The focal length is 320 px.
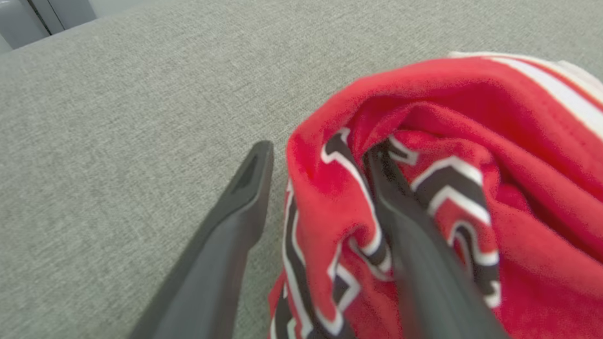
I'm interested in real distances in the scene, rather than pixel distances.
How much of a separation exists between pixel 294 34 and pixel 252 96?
58mm

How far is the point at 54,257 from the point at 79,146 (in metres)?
0.05

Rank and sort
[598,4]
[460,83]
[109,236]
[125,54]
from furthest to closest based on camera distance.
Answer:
[598,4], [125,54], [109,236], [460,83]

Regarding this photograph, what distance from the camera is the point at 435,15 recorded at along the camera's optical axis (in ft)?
0.70

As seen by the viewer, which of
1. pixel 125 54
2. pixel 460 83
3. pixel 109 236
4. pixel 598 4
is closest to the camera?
pixel 460 83

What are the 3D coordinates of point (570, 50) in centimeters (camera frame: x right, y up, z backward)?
(20.5, 9.0, -22.1)

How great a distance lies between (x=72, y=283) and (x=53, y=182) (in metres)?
0.04

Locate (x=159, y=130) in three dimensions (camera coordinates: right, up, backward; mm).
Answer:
(-65, 18, -144)

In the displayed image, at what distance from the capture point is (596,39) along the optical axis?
23.6 cm

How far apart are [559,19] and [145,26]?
12.53 inches

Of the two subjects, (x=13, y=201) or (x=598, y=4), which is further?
(x=598, y=4)

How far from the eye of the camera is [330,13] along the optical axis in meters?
0.20

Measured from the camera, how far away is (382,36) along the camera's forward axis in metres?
0.20

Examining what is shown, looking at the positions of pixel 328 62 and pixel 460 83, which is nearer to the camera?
pixel 460 83

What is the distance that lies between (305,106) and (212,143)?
49mm

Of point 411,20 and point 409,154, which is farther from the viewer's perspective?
point 411,20

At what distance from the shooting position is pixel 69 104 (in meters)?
0.15

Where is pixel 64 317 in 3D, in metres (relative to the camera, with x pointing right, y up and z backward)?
(-0.078, -0.049, -0.107)

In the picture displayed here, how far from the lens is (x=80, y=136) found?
0.14m

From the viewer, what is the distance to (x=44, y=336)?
0.10 m

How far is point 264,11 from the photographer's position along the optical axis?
0.20m

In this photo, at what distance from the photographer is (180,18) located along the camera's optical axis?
0.621 feet

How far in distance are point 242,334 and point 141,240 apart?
0.05 metres
